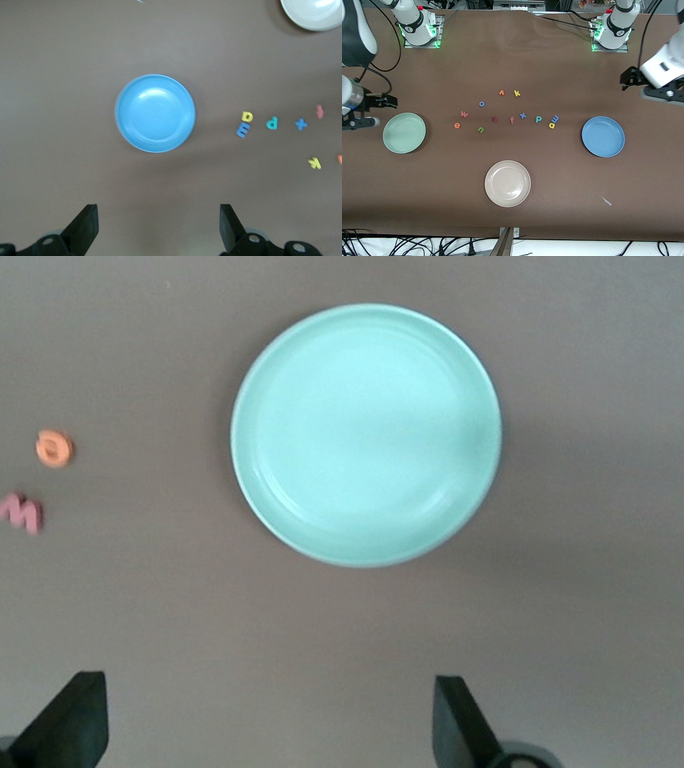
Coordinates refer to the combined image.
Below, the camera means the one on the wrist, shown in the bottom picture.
Q1. Could you estimate how far the pale green plate seen at [366, 434] is from the camera?
A1. approx. 16.9 inches

Q2. Is the surface at [122, 738] nearer the camera than the surface at [328, 291], or is it the reverse?
A2. the surface at [328, 291]

Q3. Distance of the pale green plate seen at [366, 434] relative to the surface at [307, 366]?
A3. approx. 2.7 inches

Q4. Looking at this photo, is the surface at [587, 757] farther from the camera than the surface at [596, 489]? Yes or no?
A4. yes

